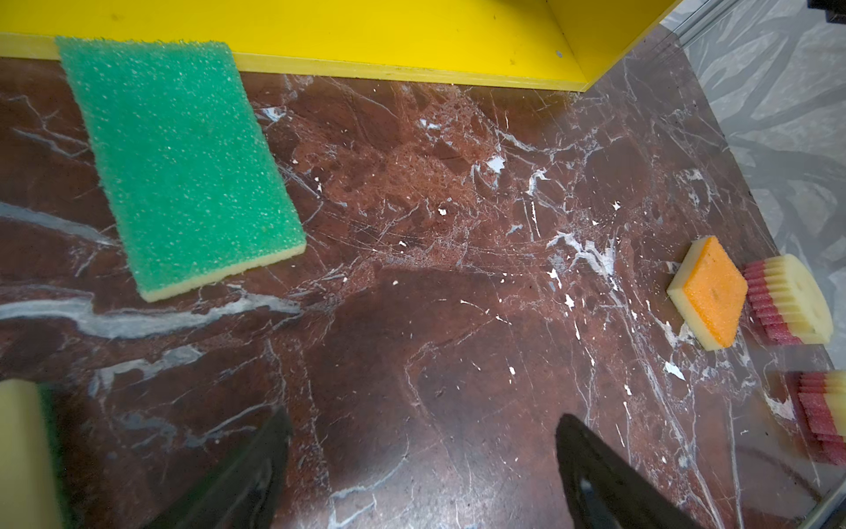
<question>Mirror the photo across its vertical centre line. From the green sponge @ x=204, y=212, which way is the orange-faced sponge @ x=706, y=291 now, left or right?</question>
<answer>left</answer>
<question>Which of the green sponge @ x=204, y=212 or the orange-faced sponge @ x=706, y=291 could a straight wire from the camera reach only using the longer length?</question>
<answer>the orange-faced sponge</answer>
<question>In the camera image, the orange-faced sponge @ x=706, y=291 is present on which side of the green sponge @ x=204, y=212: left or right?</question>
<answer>right</answer>
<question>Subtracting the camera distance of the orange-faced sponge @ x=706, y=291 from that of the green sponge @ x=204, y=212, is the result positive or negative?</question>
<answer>negative</answer>
